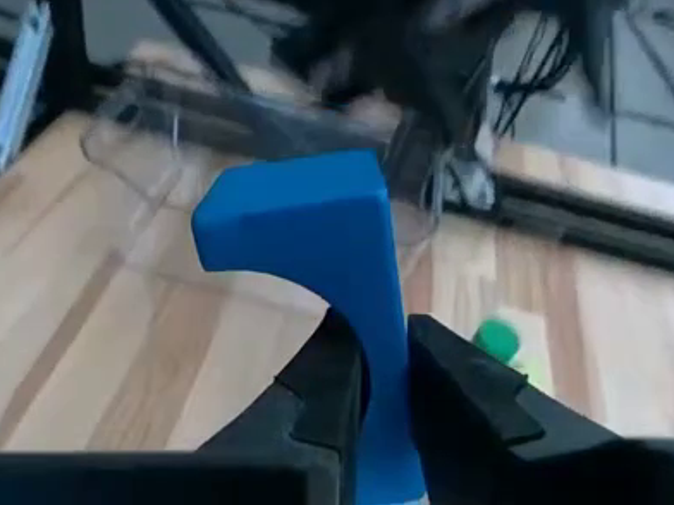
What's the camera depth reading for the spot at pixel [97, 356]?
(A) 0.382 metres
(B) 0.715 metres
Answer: (A) 0.382 metres
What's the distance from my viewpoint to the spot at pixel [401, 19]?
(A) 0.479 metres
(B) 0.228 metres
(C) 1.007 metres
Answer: (B) 0.228 metres
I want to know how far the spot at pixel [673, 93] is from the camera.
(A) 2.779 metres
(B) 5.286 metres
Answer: (A) 2.779 metres
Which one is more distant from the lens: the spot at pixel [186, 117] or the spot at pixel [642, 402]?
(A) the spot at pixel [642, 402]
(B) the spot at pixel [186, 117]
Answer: (B) the spot at pixel [186, 117]
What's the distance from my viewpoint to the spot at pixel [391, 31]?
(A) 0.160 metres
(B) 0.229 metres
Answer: (B) 0.229 metres
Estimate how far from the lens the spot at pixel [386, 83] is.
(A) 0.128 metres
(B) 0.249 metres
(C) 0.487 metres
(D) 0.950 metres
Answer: (B) 0.249 metres
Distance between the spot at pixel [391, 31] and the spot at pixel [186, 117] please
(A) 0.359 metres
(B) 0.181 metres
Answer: (A) 0.359 metres
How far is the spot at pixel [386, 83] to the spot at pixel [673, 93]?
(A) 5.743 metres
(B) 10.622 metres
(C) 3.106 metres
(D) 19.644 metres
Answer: (C) 3.106 metres
